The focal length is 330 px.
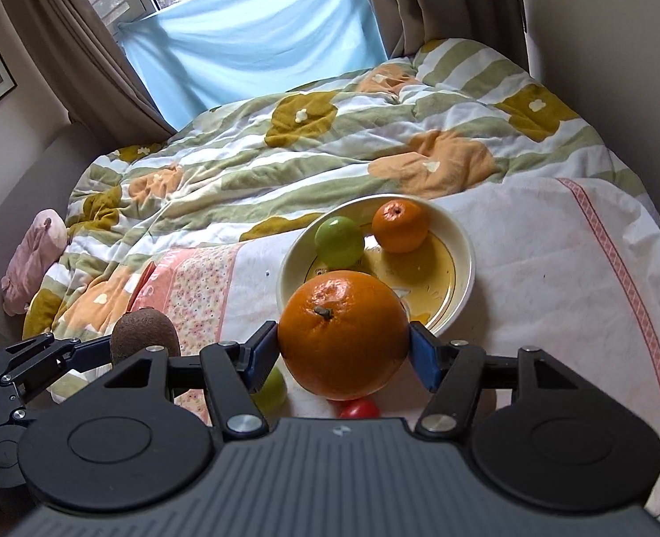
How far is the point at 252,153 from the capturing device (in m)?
0.961

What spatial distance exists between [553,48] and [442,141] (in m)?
0.732

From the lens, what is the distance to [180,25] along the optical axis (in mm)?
1100

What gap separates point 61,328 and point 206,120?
987 millimetres

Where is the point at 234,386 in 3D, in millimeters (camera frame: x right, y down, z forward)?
(-23, 29, 75)

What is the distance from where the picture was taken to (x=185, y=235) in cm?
87.7

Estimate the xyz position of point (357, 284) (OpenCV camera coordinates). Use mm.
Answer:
(11, 6, 130)

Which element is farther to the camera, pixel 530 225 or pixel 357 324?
pixel 530 225

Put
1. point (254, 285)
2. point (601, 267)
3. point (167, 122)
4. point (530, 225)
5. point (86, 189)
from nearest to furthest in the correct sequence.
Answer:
1. point (601, 267)
2. point (530, 225)
3. point (254, 285)
4. point (86, 189)
5. point (167, 122)

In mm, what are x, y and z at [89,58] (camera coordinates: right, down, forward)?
(-1120, -934, 971)

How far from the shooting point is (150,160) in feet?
3.944

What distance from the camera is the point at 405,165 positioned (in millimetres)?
701

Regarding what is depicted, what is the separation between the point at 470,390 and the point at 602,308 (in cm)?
28.4

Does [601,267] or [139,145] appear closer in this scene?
[601,267]

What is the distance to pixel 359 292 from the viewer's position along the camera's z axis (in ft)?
0.417

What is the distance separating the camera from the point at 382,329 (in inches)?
4.76

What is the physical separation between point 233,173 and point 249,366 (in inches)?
34.81

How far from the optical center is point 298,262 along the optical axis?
0.369 m

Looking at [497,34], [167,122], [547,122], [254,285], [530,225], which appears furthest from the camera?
[167,122]

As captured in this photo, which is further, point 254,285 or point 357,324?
point 254,285

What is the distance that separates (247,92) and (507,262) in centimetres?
149.0

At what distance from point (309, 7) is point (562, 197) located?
1352mm

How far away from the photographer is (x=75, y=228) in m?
0.960
